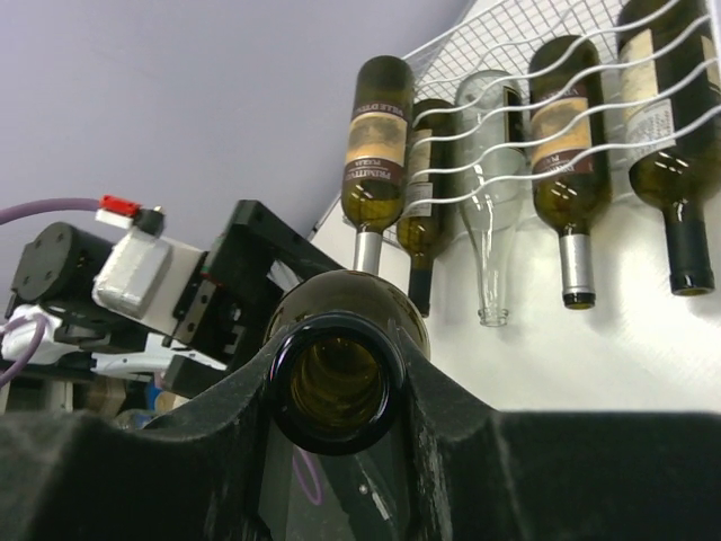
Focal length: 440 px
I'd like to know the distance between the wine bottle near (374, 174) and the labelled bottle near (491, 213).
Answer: 13.9 centimetres
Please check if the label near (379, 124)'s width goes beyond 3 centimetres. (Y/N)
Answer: Y
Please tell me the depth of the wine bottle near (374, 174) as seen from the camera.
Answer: 47.6 centimetres
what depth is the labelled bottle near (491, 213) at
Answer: 49.6 centimetres
